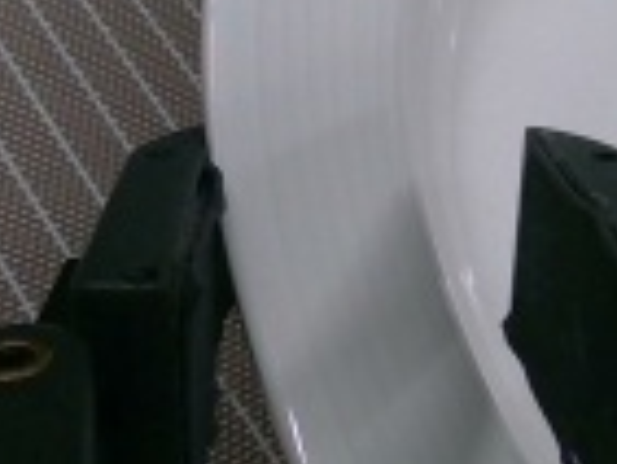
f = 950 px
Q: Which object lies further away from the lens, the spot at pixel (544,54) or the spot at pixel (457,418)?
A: spot at pixel (544,54)
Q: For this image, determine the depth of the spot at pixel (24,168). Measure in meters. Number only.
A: 0.198
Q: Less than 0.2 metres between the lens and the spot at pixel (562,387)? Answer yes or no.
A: yes
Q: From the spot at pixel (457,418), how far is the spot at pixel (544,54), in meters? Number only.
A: 0.094
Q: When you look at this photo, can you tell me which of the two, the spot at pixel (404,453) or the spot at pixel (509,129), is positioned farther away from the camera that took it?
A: spot at pixel (509,129)
